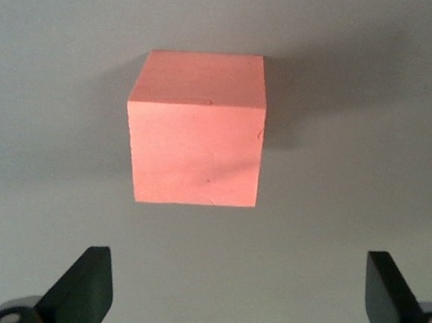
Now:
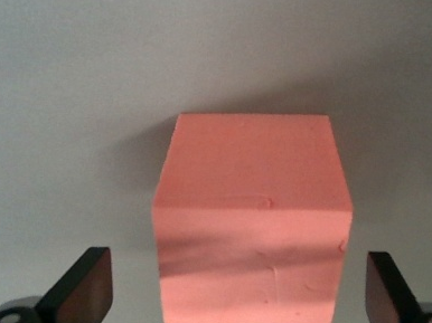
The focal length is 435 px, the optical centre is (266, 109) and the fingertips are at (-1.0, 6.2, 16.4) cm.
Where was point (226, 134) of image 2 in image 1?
[184, 64]
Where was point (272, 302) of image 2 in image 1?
[212, 181]
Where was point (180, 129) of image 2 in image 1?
[151, 59]
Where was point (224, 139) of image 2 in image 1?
[182, 66]
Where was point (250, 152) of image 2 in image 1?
[200, 75]
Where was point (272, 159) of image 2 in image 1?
[216, 79]
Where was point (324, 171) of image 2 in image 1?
[252, 87]
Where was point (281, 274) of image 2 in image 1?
[218, 157]
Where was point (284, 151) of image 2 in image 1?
[226, 75]
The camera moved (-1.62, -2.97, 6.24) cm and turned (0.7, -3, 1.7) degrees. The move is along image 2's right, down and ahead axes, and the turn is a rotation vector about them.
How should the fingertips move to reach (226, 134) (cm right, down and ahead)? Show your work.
In image 1: (184, 64)
Lens distortion: small
With the camera's turn undone = (184, 64) rotated by (-0.7, 3, -1.7) degrees = (206, 72)
Shift in y = 72 - 134 = -62 px
Pixels from centre = 72 - 109 = -37 px
Depth = (focal length × move down - pixels from centre × move ahead) / shift = (435 × (-2.97) - (-37) × 6.24) / (-62) = (-1291.95 - (-230.88)) / (-62) = -1061.07 / (-62) = 17.1 cm
Right of the camera = (x - centre x) × depth / focal length = (226 - 266) × 17.1 / 435 = -1.6 cm
Down from the camera = (y - centre y) × depth / focal length = (134 - 109) × 17.1 / 435 = 1.0 cm
From the fingertips = (right, down, depth) - fingertips = (-1.6, 1.0, 17.1) - (-1.0, 6.2, 16.4) = (-0.6, -5.2, 0.7) cm
Between the fingers? no
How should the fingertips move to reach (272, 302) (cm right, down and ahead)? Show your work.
In image 1: (212, 181)
Lens distortion: small
With the camera's turn undone = (212, 181) rotated by (-0.7, 3, -1.7) degrees = (237, 187)
Shift in y = 187 - 302 = -115 px
Pixels from centre = 187 - 109 = 78 px
Depth = (focal length × move down - pixels from centre × move ahead) / shift = (435 × (-2.97) - 78 × 6.24) / (-115) = (-1291.95 - 486.72) / (-115) = -1778.67 / (-115) = 15.5 cm
Right of the camera = (x - centre x) × depth / focal length = (272 - 266) × 15.5 / 435 = 0.2 cm
Down from the camera = (y - centre y) × depth / focal length = (302 - 109) × 15.5 / 435 = 6.9 cm
From the fingertips = (right, down, depth) - fingertips = (0.2, 6.9, 15.5) - (-1.0, 6.2, 16.4) = (1.2, 0.7, -0.9) cm
Between the fingers? yes
